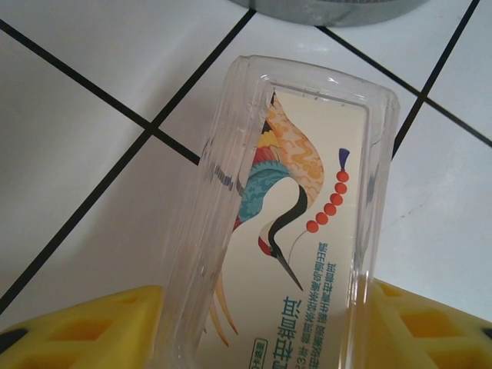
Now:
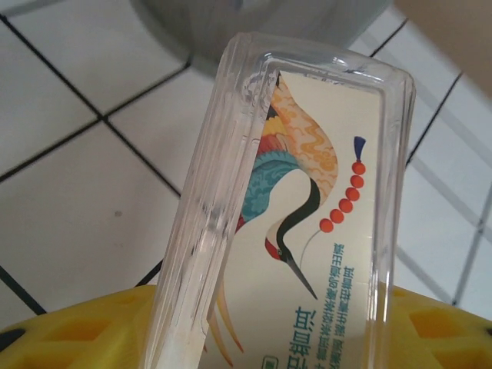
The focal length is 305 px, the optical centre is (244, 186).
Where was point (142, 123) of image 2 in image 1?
[209, 121]
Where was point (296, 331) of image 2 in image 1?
moved
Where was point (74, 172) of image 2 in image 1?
[133, 225]
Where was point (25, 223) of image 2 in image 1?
hidden
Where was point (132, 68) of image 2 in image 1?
[173, 34]
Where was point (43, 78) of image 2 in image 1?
[54, 87]
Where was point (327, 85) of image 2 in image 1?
moved
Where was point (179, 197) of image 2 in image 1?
hidden
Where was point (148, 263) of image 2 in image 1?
hidden
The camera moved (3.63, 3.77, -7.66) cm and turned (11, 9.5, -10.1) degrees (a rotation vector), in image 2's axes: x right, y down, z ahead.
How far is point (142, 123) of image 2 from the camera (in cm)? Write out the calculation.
In image 1: (209, 121)
Lens distortion: small
Without the rotation = (209, 121) rotated by (-11, -9.5, 10.1) degrees = (165, 170)
Disparity in y = 170 - 123 = 47 px
Pixels from centre = 170 - 186 = -16 px
Depth = (focal length * move down - pixels from centre * move ahead) / disparity = (305 * 3.77 - (-16) * (-7.66)) / 47 = (1149.85 - 122.56) / 47 = 1027.29 / 47 = 21.9 cm
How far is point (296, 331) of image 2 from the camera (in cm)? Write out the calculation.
In image 1: it moved, so can't triangulate
Depth by eye ≈ 6.3 cm
